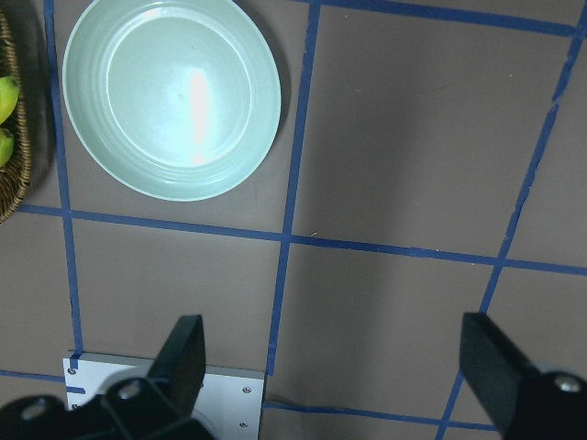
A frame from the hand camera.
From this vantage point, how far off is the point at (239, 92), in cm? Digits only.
40.1
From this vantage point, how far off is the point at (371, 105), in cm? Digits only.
41.1
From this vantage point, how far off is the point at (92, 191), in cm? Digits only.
44.9
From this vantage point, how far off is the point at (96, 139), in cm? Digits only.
40.9
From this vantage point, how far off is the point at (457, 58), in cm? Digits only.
39.2
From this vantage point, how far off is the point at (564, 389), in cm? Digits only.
9.6
